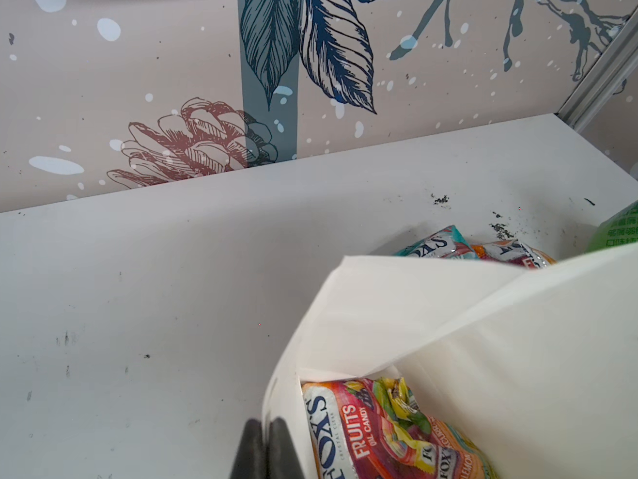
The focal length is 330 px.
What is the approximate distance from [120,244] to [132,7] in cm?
26.7

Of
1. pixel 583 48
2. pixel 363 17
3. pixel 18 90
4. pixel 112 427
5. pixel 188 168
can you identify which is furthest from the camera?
pixel 583 48

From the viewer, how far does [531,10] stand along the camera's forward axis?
1.826ft

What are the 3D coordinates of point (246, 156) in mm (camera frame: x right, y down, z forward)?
(-124, -129, 536)

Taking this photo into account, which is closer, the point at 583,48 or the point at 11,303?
the point at 11,303

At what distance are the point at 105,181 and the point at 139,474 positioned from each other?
0.381m

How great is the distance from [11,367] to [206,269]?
0.235 meters

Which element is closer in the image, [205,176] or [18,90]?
[18,90]

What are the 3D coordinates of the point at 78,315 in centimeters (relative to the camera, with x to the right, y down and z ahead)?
(-28.9, 8.5, 34.8)

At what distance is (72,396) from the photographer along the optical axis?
300mm

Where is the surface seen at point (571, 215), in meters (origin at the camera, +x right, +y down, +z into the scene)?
(0.368, -0.032, 0.562)

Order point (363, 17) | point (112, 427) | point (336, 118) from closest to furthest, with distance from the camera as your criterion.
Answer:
point (112, 427), point (363, 17), point (336, 118)

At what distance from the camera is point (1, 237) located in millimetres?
388

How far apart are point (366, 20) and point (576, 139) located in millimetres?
460

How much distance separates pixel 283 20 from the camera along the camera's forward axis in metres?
0.421

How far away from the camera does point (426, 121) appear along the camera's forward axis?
0.640 m

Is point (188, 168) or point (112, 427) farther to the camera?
point (188, 168)

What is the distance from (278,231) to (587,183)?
1.671 feet

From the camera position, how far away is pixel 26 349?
316mm

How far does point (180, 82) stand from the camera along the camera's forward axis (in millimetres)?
416

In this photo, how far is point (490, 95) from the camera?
0.656 m

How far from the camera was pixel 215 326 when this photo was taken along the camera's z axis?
0.371 meters

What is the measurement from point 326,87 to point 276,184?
15.6cm
